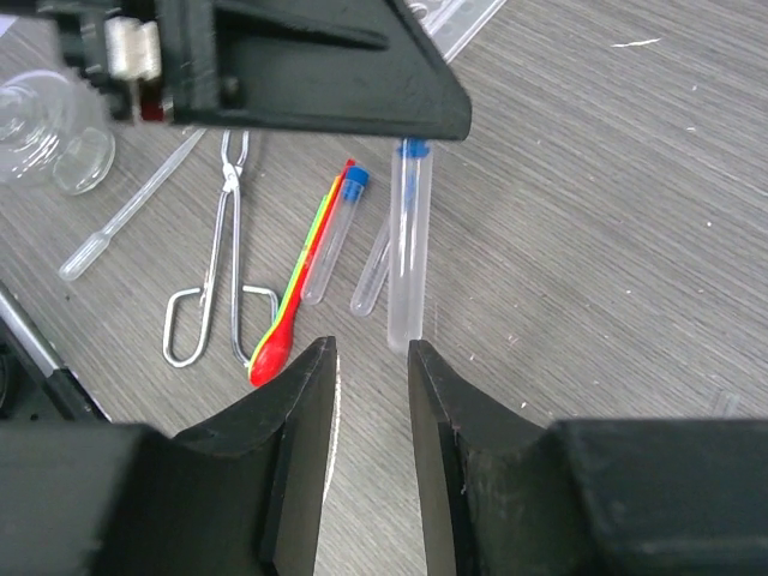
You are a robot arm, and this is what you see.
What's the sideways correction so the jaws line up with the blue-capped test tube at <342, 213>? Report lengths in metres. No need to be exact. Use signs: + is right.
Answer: -0.02
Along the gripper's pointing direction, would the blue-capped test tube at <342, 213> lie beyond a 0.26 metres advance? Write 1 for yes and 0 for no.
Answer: 0
